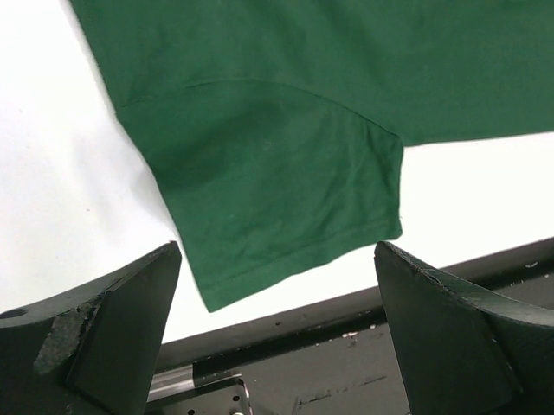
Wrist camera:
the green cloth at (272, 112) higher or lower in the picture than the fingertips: higher
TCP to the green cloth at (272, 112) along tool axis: 5.6 in
